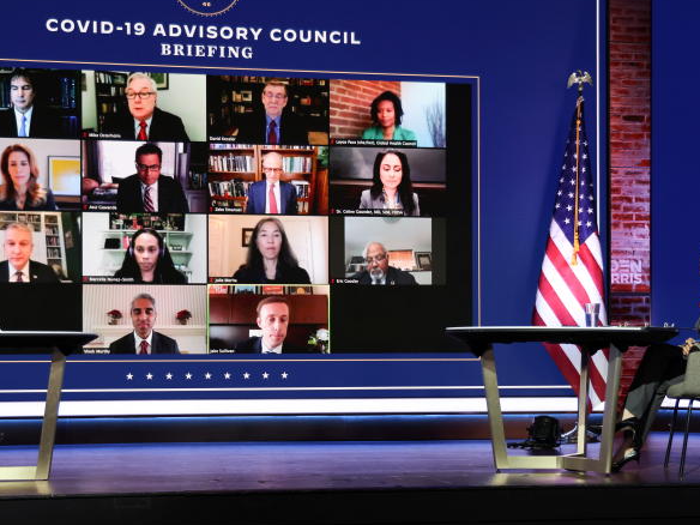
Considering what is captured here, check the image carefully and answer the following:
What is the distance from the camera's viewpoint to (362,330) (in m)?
7.63

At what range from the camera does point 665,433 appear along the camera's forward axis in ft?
26.9

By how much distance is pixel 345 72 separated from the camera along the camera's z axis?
7.72 meters

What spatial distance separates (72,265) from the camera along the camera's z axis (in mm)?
7191

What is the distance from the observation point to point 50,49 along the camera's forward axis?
7.28 m

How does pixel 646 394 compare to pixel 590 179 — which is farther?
pixel 590 179

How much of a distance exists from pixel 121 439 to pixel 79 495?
10.1 ft

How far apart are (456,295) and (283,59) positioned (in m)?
1.97

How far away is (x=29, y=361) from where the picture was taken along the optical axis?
723cm

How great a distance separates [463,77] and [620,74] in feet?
4.00

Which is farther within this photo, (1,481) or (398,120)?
(398,120)

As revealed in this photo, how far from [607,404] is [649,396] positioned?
0.37 meters

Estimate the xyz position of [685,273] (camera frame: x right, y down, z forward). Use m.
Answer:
(2.34, 0.08, 8.10)

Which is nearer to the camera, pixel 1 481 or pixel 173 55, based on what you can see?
pixel 1 481

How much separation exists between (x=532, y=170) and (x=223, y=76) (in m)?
2.23

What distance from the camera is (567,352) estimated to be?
25.1ft

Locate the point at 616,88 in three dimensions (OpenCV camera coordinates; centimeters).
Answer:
(190, -125, 826)

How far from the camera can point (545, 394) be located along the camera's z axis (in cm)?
792

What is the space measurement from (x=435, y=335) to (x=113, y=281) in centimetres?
217

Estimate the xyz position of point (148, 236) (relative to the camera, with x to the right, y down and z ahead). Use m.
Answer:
(-1.30, -0.17, 7.30)

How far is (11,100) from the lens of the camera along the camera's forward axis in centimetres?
715
